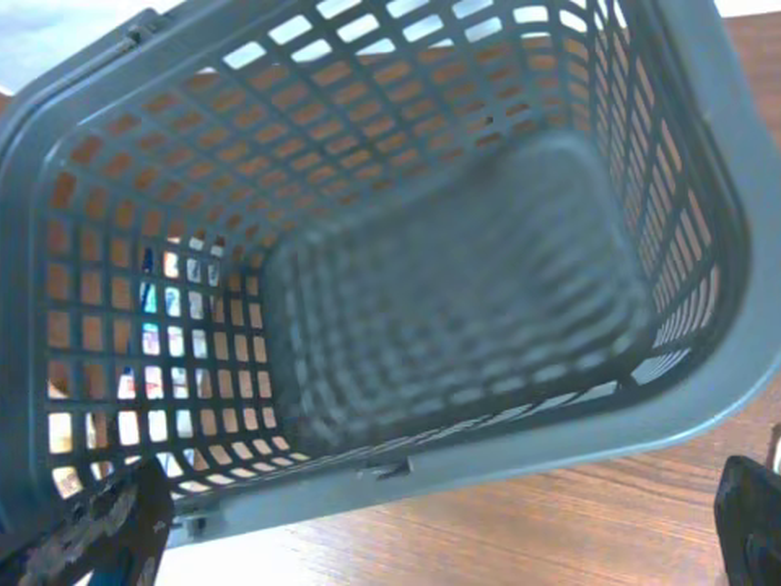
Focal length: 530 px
Input: In which direction and by how much should the end effector translate sideways to align with the basket at (391,243)?
A: 0.060 metres to the left
B: 0.060 metres to the right
Output: A
Input: how far do I still have to push forward to be even with the basket at (391,243)
A: 0.247 metres
B: 0.417 metres
Output: B
